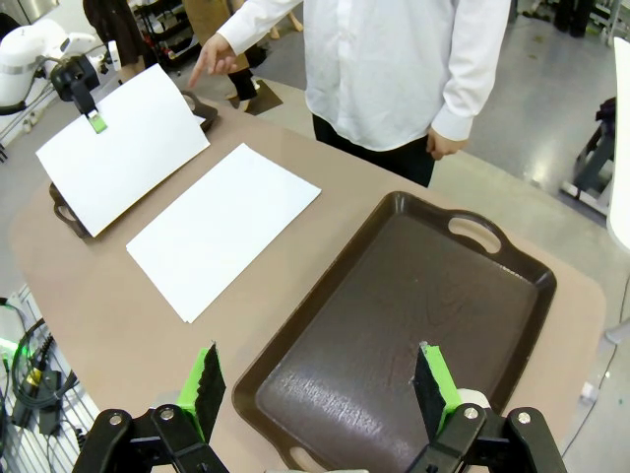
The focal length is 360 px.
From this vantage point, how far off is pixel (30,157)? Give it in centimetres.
around 246.8 centimetres
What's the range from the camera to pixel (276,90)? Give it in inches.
around 83.3 inches
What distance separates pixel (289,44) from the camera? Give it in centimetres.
around 240.6 centimetres
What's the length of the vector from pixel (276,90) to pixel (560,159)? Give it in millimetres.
around 1705 millimetres
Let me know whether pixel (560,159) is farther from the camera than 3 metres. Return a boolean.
false
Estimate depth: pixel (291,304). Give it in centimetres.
around 50.1 centimetres
